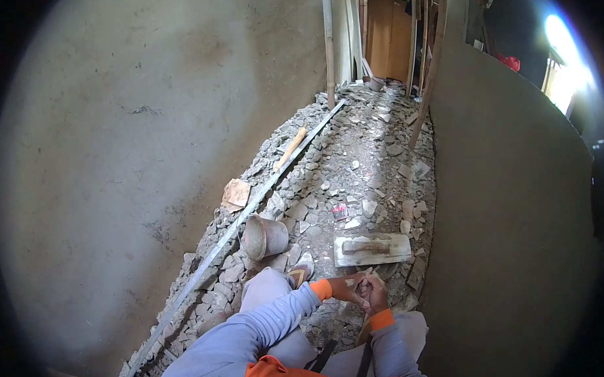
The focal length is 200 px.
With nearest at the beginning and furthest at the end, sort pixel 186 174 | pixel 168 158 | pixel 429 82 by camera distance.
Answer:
pixel 168 158, pixel 186 174, pixel 429 82

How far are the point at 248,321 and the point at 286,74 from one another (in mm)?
1505

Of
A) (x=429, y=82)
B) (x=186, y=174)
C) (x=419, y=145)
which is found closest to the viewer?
(x=186, y=174)

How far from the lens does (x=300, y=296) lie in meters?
0.406

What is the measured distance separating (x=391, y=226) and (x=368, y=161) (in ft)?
1.720

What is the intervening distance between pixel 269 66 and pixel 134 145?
97.9 centimetres

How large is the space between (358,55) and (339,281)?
10.465 ft

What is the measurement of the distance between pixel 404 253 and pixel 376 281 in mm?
547

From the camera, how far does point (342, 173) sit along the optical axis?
1.332m

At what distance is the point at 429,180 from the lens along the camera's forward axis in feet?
4.464

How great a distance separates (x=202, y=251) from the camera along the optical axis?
3.314 ft

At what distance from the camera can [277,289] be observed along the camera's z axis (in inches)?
18.29

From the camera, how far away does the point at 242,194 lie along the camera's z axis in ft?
3.821

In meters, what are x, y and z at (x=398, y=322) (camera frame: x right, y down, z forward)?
(0.279, 0.385, 0.432)

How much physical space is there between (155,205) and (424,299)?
138.9cm

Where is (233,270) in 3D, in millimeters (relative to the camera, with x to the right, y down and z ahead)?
(-362, 437, 961)

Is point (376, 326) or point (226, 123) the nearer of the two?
point (376, 326)

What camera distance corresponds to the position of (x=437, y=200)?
3.900 feet

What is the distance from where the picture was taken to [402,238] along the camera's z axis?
914 mm

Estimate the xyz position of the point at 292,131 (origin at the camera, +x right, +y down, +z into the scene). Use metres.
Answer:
(-0.068, -0.431, 1.475)

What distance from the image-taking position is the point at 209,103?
840 mm

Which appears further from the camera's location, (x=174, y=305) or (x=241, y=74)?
(x=241, y=74)

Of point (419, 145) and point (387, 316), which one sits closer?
point (387, 316)
